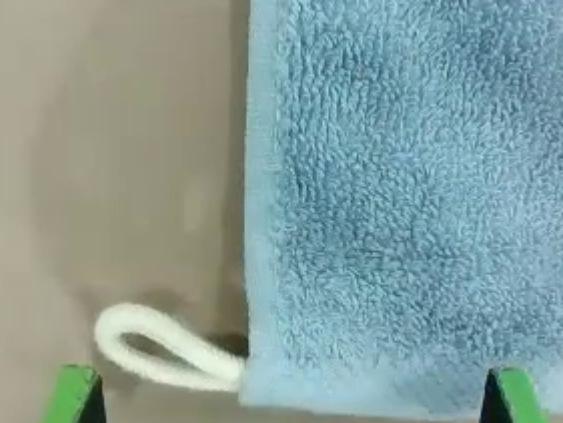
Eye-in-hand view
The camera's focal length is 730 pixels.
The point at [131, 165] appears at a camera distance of 0.14 m.
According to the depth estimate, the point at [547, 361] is 0.15 m from the camera.
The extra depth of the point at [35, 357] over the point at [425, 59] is 0.02 m.
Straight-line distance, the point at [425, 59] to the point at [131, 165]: 0.06 m.
